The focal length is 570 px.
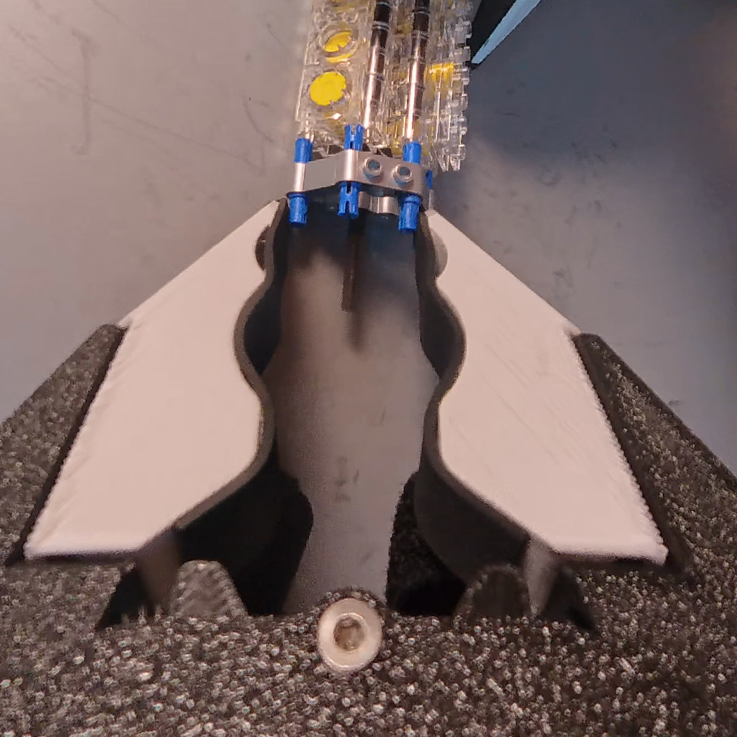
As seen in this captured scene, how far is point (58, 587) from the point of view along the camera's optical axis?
0.064 meters

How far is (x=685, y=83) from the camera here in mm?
231

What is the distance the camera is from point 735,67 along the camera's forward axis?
248 mm

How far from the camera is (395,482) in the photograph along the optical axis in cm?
16.4

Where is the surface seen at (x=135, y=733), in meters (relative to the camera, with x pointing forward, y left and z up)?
(0.051, 0.019, -0.028)

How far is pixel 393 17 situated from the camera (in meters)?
0.142

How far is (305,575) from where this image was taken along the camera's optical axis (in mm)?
152

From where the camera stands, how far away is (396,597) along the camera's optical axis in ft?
0.532

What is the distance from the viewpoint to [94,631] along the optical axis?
2.37 inches

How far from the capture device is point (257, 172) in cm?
14.7
